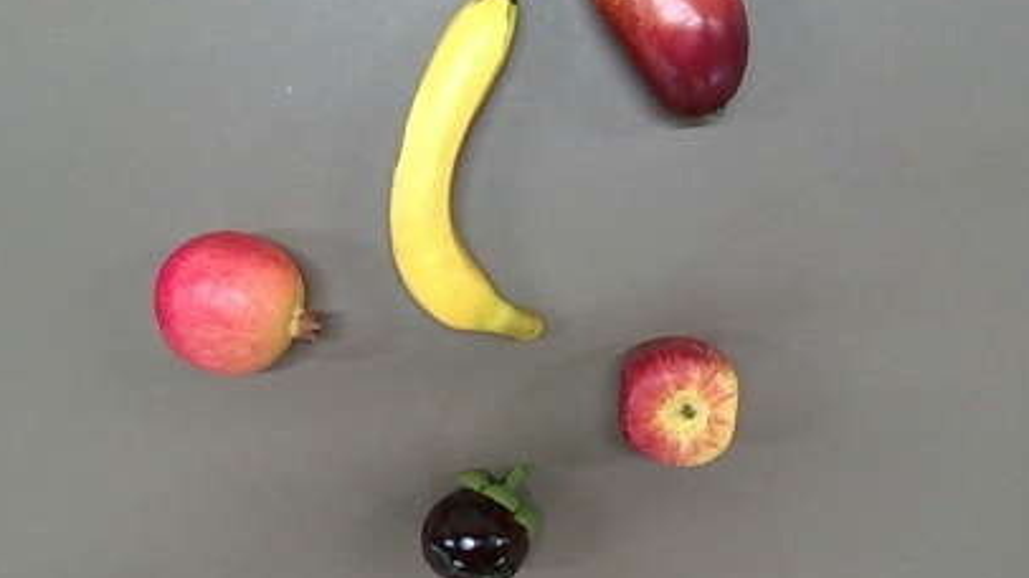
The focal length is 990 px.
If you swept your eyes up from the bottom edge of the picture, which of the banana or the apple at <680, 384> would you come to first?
the apple
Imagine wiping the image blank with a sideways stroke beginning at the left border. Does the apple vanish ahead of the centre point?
no
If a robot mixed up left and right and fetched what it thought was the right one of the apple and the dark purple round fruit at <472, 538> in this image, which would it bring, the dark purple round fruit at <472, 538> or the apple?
the dark purple round fruit
